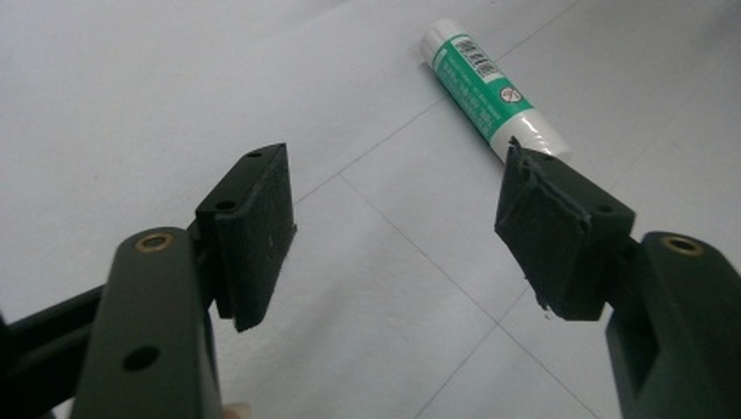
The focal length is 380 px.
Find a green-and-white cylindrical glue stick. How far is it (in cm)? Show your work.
Position in the image: (505, 117)
Endpoints: (471, 117), (510, 83)
Size in pixels = sqrt((510 - 471)^2 + (117 - 83)^2) = 52 px
Real size ≈ 2.3 cm
Depth = focal length * real size / size in pixels = 380 * 2.3 / 52 = 16.8 cm
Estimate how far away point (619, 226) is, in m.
0.07
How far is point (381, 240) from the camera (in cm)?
16.0
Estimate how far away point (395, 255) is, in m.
0.16
